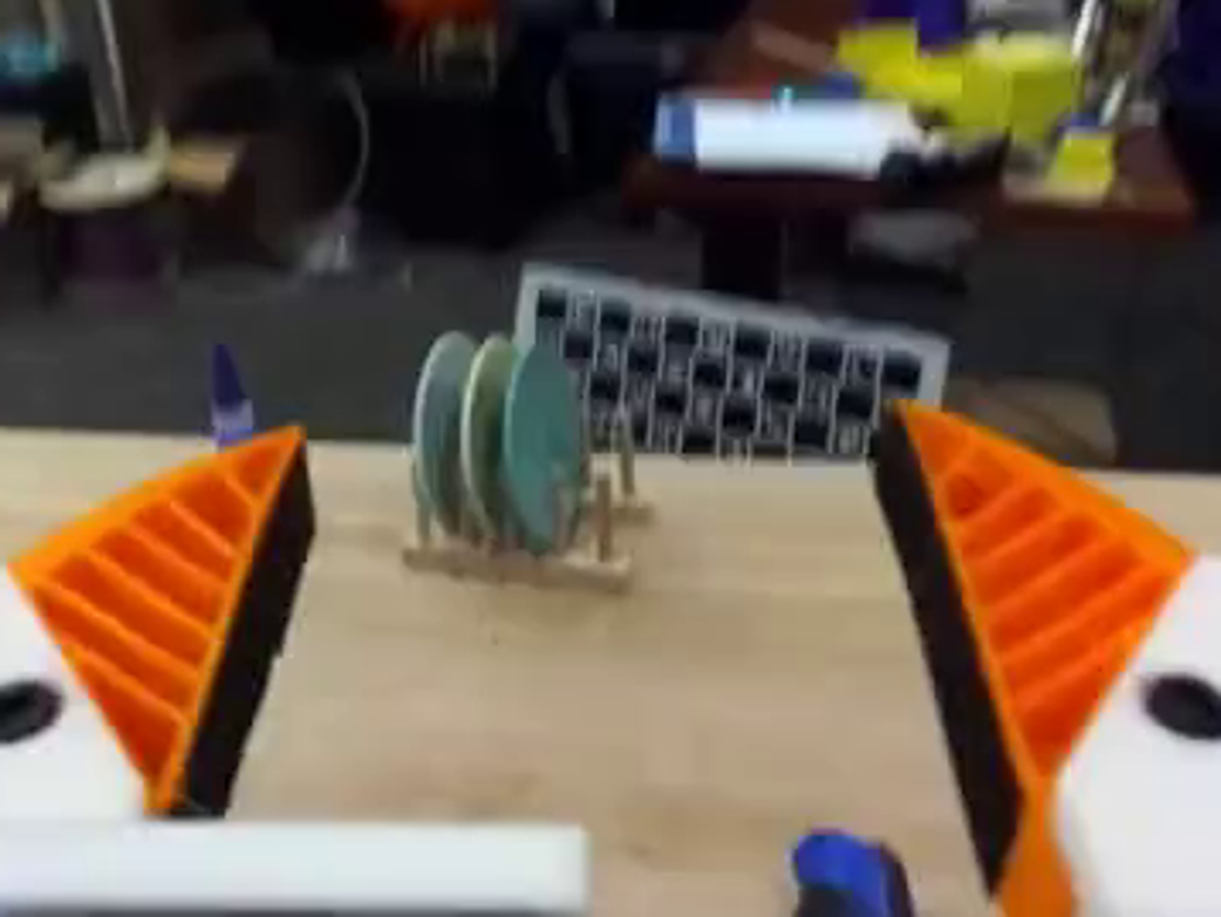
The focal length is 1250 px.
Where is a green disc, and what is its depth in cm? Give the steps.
Position in the image: (434, 421)
Edge pixels: (433, 515), (448, 335)
Apparent size = √((448 - 433)² + (515 - 335)²) = 181 px
True size ≈ 9.8 cm
Distance = focal length · true size / apparent size = 1250 · 9.8 / 181 = 67.7 cm
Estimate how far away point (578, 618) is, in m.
0.653
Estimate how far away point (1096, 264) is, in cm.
319.3
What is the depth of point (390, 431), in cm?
259.0
